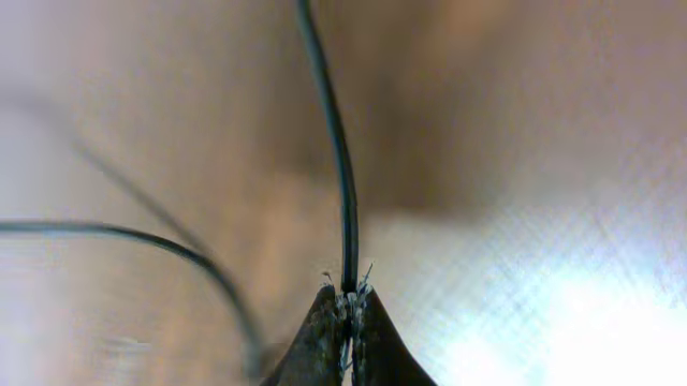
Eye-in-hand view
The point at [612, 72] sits 0.10 metres from the camera.
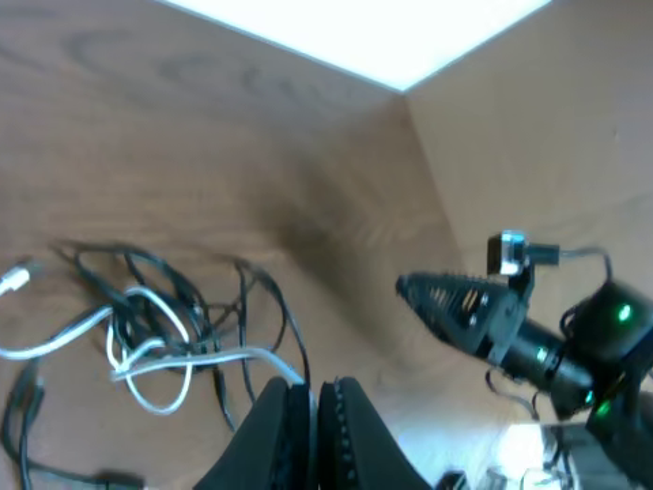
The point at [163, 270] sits 0.42 metres from the camera.
